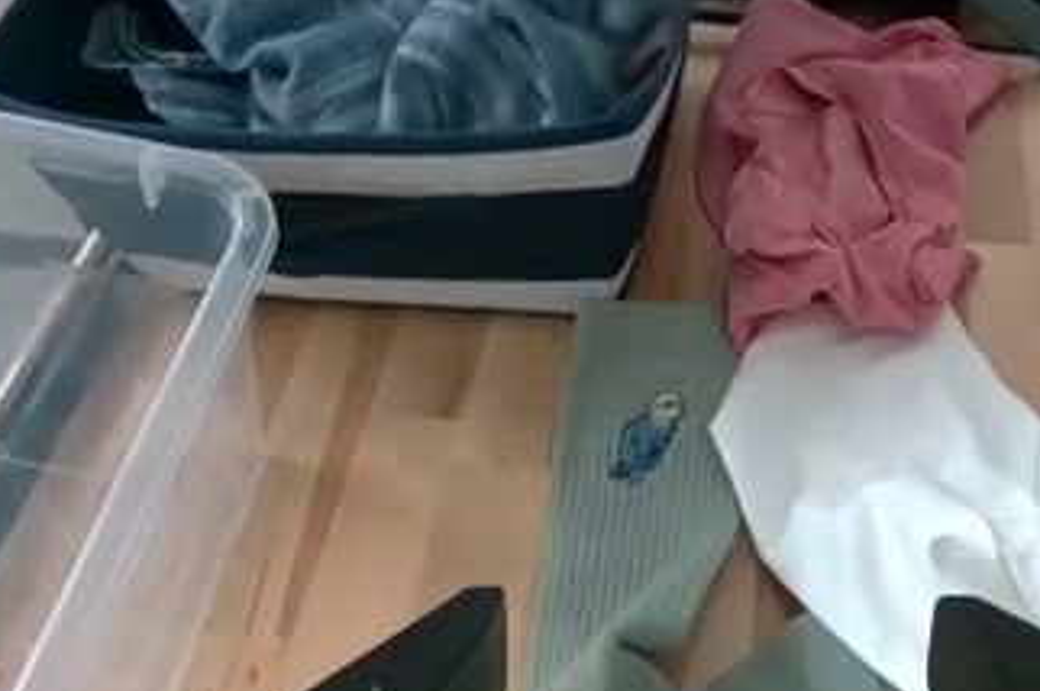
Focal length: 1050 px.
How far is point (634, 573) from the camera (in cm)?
42.3
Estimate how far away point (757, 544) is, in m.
0.42
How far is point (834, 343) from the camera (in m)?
0.47
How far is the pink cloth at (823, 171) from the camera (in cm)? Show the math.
Real size ≈ 13.4 cm
Opposite edges: (698, 153), (960, 191)
Size in the image = √((960 - 698)² + (191 - 153)²) = 265 px
Depth = focal length × real size / size in the image = 1050 × 13.4 / 265 = 53.1 cm
